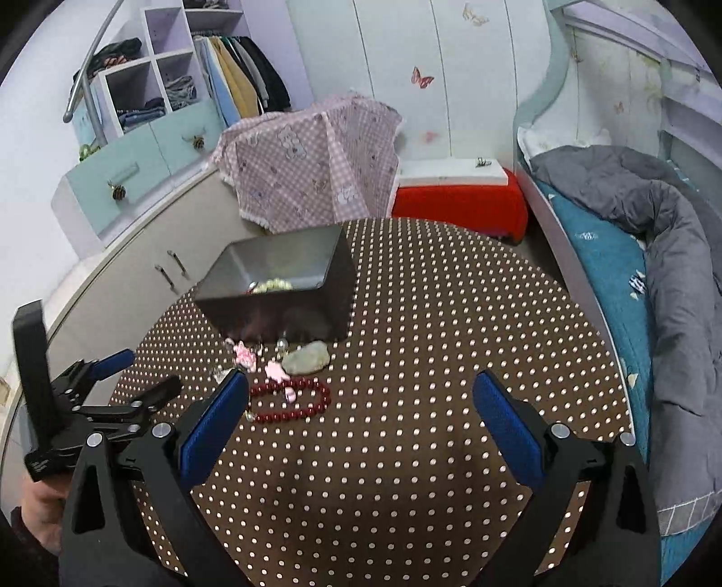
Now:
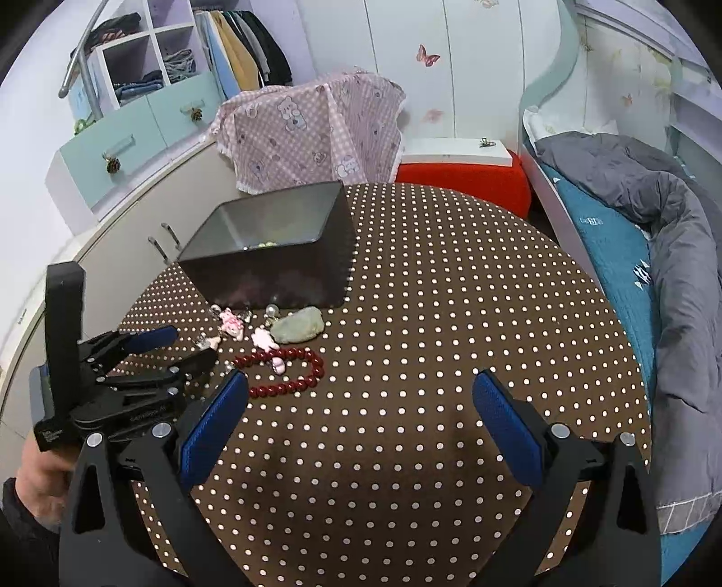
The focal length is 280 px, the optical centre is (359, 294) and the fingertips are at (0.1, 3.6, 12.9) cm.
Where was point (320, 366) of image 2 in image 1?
[328, 394]
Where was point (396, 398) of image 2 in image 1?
[395, 421]
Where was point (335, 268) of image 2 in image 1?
[338, 305]
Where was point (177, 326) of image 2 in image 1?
[192, 357]
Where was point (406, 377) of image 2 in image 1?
[403, 402]
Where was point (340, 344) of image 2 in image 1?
[345, 375]
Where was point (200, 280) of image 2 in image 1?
[214, 315]
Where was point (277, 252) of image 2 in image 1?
[286, 296]
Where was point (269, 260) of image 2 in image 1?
[278, 299]
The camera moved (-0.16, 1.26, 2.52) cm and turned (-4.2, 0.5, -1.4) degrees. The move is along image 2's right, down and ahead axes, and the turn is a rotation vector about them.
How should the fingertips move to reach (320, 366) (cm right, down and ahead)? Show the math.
Same point in image 1: (328, 394)
Lens distortion: small
Without the rotation = (328, 394) rotated by (4.2, -0.5, 1.4) degrees = (324, 371)
Shift in y = 371 − 366 = 5 px, too small to triangulate
Depth by eye ≈ 19.0 cm
Right of the camera = (x − centre x) × depth ÷ focal length = (320 − 359) × 19.0 ÷ 280 = -2.6 cm
Down from the camera = (y − centre y) × depth ÷ focal length = (366 − 294) × 19.0 ÷ 280 = 4.9 cm
Offset = (right, down, depth) − fingertips = (-2.6, 4.9, 19.0) − (0.1, 3.6, 12.9) = (-2.7, 1.3, 6.1) cm
Would closing now pinch that exact spot? no
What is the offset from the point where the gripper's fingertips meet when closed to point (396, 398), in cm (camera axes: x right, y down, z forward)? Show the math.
Same point in image 1: (395, 421)
Lens distortion: small
Without the rotation = (395, 421) rotated by (4.2, -0.5, 1.4) degrees = (389, 398)
Shift in x = 389 − 396 = -7 px, too small to triangulate
Depth by eye ≈ 16.5 cm
Right of the camera ≈ 2.3 cm
Down from the camera ≈ 6.5 cm
Offset = (right, down, depth) − fingertips = (2.3, 6.5, 16.5) − (0.1, 3.6, 12.9) = (2.2, 2.9, 3.6) cm
Would closing now pinch that exact spot? no
